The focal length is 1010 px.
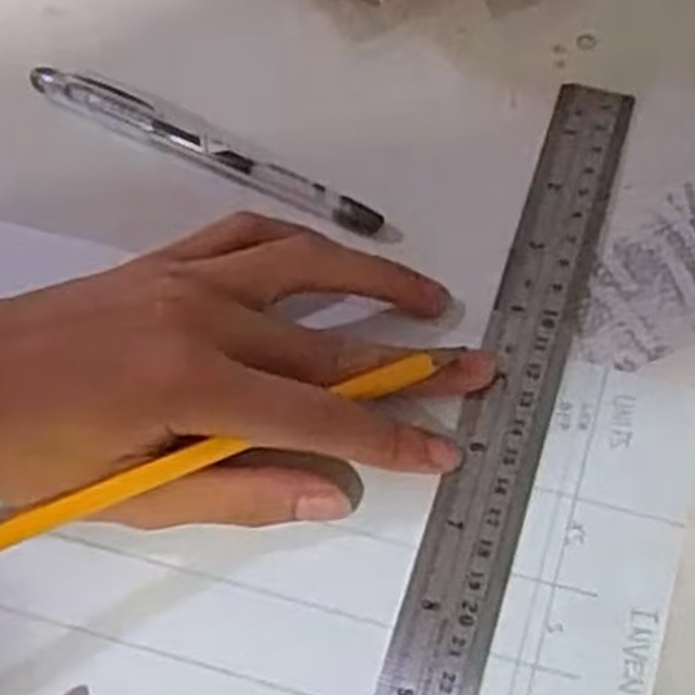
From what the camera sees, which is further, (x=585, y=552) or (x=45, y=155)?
(x=45, y=155)

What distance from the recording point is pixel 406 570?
294 millimetres

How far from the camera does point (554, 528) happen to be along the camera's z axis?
0.963ft

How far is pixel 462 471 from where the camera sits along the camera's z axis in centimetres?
30.5

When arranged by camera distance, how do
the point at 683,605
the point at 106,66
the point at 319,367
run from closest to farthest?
1. the point at 683,605
2. the point at 319,367
3. the point at 106,66

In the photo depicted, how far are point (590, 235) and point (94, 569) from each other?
191mm

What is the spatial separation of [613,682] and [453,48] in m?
0.230

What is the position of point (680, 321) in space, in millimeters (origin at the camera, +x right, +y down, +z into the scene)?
(109, -9, 322)

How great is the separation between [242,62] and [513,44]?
0.332 ft

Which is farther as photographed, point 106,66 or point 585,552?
point 106,66

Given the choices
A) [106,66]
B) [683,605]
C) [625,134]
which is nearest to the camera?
[683,605]

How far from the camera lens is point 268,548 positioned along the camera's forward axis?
304mm

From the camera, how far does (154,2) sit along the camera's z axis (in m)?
0.418

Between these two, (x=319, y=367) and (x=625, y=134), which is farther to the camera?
(x=625, y=134)

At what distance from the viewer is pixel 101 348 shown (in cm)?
29.1

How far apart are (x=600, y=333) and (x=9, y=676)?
0.669ft

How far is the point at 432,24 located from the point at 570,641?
0.227 meters

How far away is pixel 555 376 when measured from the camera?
0.316 metres

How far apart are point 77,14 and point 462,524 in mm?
262

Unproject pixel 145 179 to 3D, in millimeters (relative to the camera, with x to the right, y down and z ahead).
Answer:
(-70, -59, 372)

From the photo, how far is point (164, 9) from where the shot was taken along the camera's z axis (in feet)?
1.352

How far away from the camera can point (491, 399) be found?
12.42 inches

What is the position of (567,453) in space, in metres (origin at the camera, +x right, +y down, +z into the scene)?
(0.068, 0.033, 0.304)
